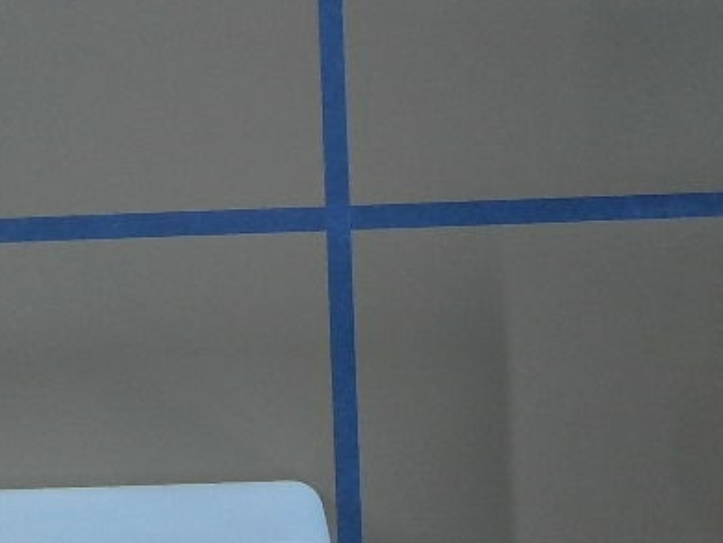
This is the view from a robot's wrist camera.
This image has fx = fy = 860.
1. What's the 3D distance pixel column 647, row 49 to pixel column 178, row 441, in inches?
9.5 inches
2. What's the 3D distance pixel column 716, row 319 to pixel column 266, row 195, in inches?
7.2 inches
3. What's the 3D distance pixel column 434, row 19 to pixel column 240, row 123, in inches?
3.4 inches
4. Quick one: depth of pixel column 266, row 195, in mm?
338 millimeters
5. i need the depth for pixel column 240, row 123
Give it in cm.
33.5 centimeters
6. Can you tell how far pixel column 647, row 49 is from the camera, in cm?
34.0 centimeters
